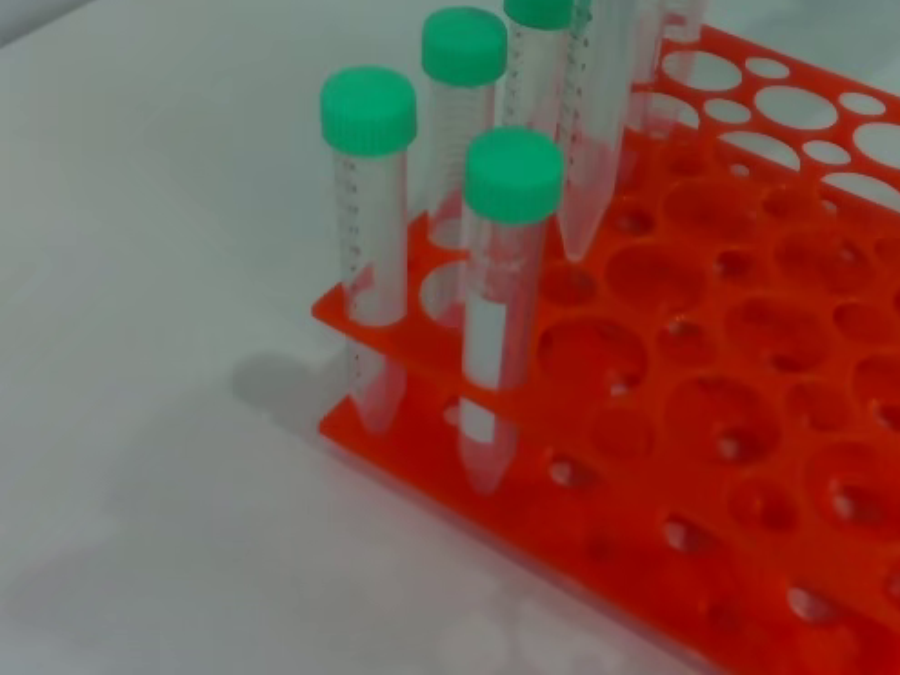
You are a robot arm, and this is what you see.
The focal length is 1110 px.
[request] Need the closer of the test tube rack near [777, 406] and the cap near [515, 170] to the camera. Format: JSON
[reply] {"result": "cap"}
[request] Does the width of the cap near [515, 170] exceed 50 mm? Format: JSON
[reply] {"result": false}
